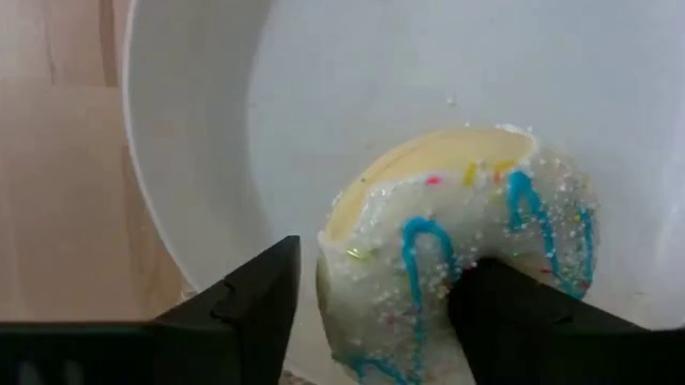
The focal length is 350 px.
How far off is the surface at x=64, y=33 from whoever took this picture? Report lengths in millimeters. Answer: Looks like 126 millimeters.
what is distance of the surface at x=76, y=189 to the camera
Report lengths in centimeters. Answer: About 13.7 centimeters from the camera.
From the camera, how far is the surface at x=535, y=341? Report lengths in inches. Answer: 2.4 inches or so.
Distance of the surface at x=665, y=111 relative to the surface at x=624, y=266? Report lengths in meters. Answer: Straight line: 0.053 meters.
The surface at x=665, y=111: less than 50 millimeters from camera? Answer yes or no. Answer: no
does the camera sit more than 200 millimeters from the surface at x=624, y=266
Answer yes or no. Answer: no
